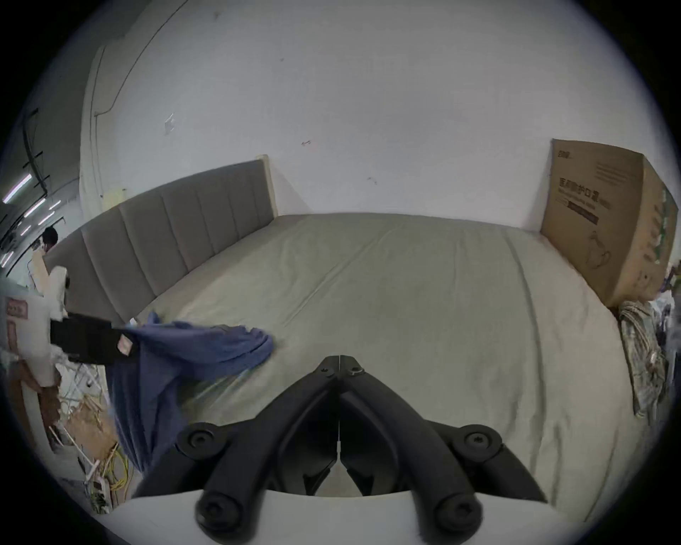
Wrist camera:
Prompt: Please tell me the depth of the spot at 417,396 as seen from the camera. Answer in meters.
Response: 0.24m.

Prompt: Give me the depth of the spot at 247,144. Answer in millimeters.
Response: 987mm.

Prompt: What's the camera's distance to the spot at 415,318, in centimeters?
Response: 36cm.

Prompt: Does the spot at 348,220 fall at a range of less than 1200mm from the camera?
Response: Yes.

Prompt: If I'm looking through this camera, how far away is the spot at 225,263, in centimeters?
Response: 67cm.

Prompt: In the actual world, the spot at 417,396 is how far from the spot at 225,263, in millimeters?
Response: 723mm.

